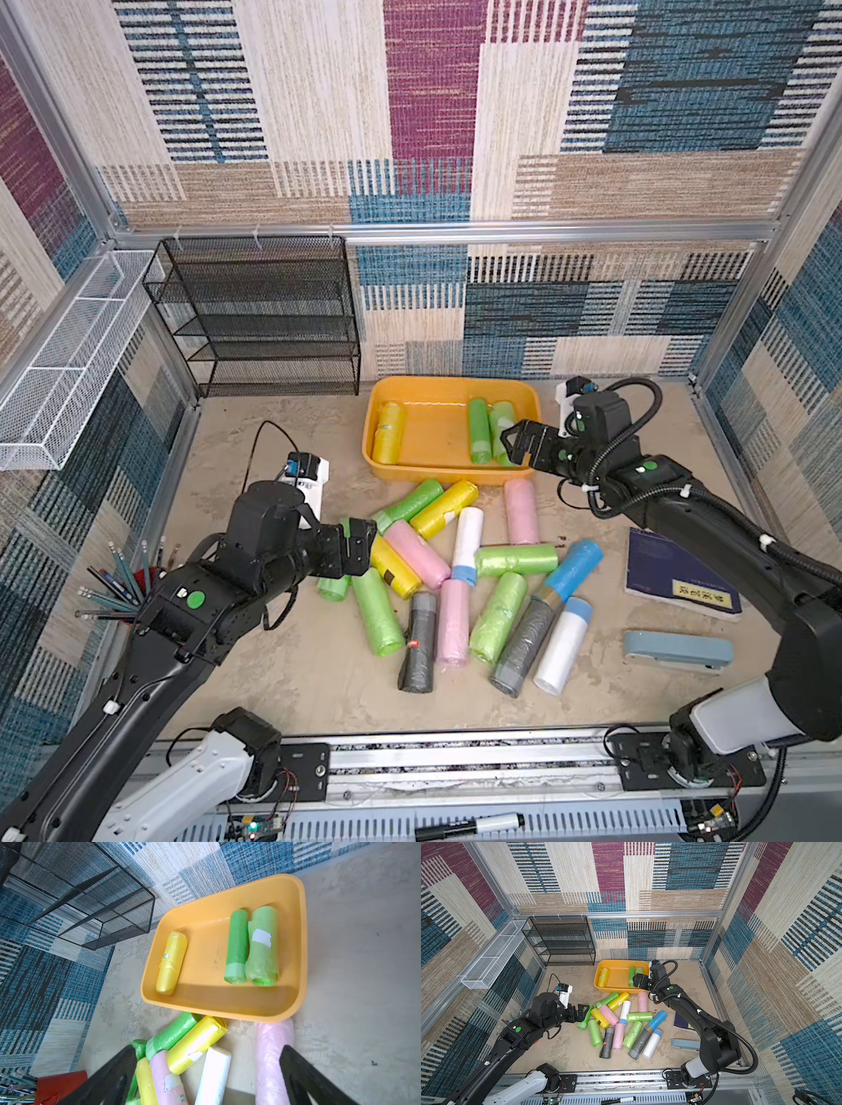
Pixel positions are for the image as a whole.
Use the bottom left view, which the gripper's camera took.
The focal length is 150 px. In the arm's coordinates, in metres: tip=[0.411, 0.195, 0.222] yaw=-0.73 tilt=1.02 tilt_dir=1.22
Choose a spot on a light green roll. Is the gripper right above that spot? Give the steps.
Light green roll: pixel (261, 946)
Where the gripper would land: (264, 1053)
Gap right in the image ≈ 0.024 m (measured in the arm's xy plane; from this camera angle, the point appears left of the landing spot)
Gap up in the image ≈ 0.157 m
Image right, in the arm's axes = (cos(yaw), sin(yaw)) = (cos(-0.73), sin(-0.73)) = (0.745, -0.667)
Image up, in the arm's axes = (-sin(yaw), cos(yaw)) = (0.667, 0.745)
Move = gap right × image right + gap up × image up = 0.024 × (0.745, -0.667) + 0.157 × (0.667, 0.745) = (0.123, 0.101) m
New position = tip + move = (0.411, 0.195) + (0.123, 0.101) = (0.534, 0.296) m
Length of the move = √(0.123² + 0.101²) = 0.159 m
Lined up (within 0.02 m)? 0.159 ≥ 0.02, so no
